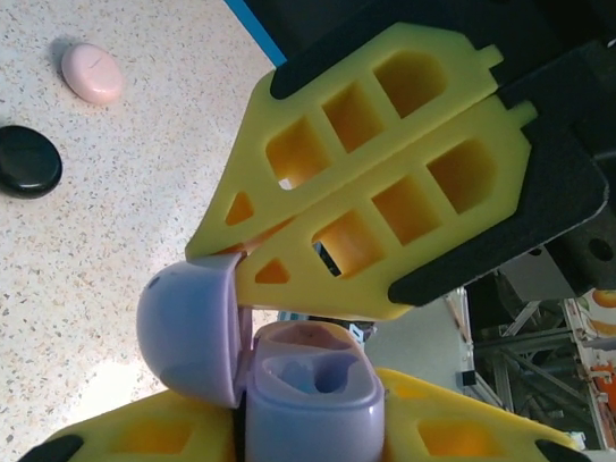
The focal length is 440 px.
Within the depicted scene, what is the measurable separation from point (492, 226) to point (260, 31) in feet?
2.148

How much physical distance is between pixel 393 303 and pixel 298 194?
0.083ft

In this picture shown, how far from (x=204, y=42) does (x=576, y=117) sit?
0.513m

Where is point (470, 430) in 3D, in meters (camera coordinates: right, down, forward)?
(0.025, 0.031, 0.068)

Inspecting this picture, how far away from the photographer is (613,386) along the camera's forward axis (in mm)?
2834

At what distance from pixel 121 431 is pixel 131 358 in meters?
0.277

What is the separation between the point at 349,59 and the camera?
0.078 metres

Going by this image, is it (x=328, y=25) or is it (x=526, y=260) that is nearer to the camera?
(x=526, y=260)

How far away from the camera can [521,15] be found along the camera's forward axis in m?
0.077

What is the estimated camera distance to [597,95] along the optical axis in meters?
0.072

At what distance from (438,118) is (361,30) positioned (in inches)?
0.83

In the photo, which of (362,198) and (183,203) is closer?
(362,198)

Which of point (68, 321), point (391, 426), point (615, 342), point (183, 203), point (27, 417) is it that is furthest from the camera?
point (615, 342)

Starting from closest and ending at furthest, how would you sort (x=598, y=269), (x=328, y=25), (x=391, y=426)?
1. (x=391, y=426)
2. (x=598, y=269)
3. (x=328, y=25)

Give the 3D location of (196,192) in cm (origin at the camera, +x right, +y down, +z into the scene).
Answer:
(-10.8, -3.7, 42.6)

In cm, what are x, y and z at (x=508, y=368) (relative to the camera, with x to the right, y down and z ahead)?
(154.9, 105.9, 341.8)

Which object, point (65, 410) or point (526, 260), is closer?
point (526, 260)

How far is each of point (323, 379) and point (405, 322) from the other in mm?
710

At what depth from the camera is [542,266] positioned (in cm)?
11.7

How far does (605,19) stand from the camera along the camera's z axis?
0.245 feet

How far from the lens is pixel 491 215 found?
0.242ft

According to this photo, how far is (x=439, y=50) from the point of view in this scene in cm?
7.5

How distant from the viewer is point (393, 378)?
83mm
